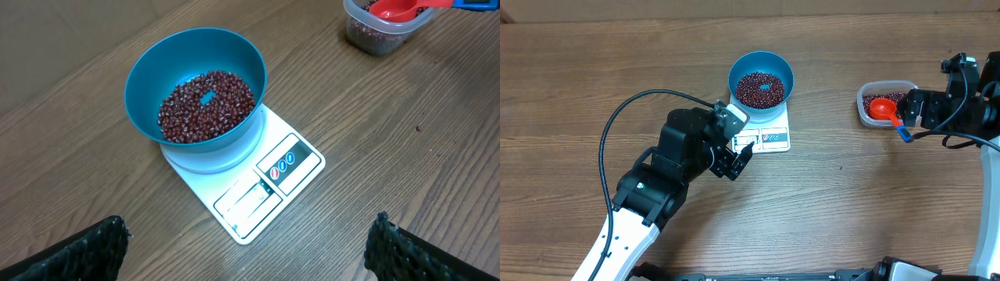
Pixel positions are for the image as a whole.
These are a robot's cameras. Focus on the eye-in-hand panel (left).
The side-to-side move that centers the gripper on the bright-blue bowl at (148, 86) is 0.13 m to the left.
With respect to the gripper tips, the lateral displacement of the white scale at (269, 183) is 0.02 m to the right.
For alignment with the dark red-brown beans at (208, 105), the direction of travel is left.
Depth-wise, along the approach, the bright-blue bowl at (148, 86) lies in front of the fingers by 0.26 m.
